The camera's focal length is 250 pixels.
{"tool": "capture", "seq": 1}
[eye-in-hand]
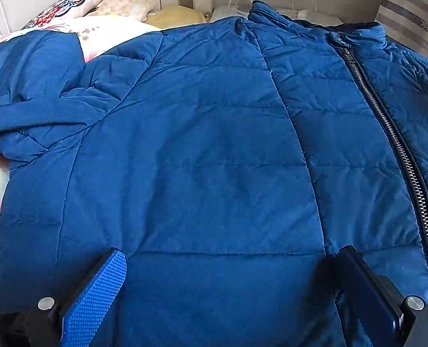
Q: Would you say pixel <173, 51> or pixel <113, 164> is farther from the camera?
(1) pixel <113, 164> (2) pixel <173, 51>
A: (2) pixel <173, 51>
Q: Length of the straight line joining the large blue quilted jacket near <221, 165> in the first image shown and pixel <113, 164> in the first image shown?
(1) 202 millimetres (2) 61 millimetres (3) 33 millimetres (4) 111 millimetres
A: (2) 61 millimetres
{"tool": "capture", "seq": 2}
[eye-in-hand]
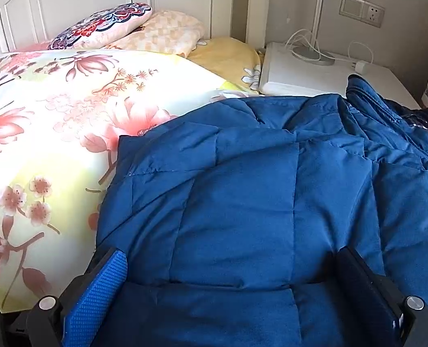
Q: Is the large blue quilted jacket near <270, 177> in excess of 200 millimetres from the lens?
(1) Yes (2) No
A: (2) No
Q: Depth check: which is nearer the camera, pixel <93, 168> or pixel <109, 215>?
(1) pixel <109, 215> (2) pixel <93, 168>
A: (1) pixel <109, 215>
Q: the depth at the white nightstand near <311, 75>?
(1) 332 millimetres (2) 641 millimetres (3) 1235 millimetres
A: (2) 641 millimetres
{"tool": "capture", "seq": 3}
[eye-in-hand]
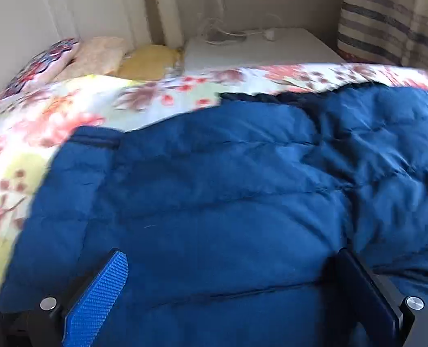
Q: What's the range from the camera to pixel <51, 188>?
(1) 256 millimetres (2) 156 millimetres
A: (2) 156 millimetres
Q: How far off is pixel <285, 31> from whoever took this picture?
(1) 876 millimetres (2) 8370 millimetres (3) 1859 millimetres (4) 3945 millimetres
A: (1) 876 millimetres
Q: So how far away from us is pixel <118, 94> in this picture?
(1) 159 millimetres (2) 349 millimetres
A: (2) 349 millimetres
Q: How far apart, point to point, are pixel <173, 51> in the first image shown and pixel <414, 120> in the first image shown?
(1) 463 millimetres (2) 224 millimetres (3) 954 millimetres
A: (2) 224 millimetres
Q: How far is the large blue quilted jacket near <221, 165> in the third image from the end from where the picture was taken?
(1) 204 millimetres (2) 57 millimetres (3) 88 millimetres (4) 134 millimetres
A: (4) 134 millimetres
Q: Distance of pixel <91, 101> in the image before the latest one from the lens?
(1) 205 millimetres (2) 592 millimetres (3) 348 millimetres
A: (1) 205 millimetres
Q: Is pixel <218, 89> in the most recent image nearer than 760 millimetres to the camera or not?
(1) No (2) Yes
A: (2) Yes
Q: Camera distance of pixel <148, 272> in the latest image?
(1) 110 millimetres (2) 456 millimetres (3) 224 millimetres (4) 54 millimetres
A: (1) 110 millimetres
